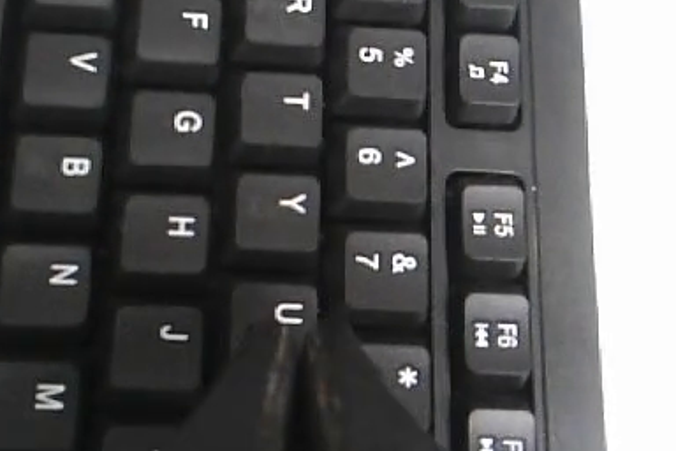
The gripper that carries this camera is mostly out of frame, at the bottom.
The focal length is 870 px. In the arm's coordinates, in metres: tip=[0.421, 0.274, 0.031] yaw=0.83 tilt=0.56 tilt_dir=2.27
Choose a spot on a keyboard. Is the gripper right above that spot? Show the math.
Keyboard: pixel (166, 73)
Where the gripper would land: (282, 419)
Gap right in the image ≈ -0.021 m
Gap up in the image ≈ 0.060 m
Image right, in the arm's axes = (cos(yaw), sin(yaw)) = (cos(0.83), sin(0.83)) = (0.675, 0.738)
Image up, in the arm's axes = (-sin(yaw), cos(yaw)) = (-0.738, 0.675)
Move = gap right · image right + gap up · image up = -0.021 · (0.675, 0.738) + 0.060 · (-0.738, 0.675) = (-0.058, 0.025) m
New position = tip + move = (0.421, 0.274) + (-0.058, 0.025) = (0.363, 0.299) m
Distance to move = √((-0.058)² + 0.025²) = 0.063 m
Lined up (within 0.02 m)? 0.063 ≥ 0.02, so no
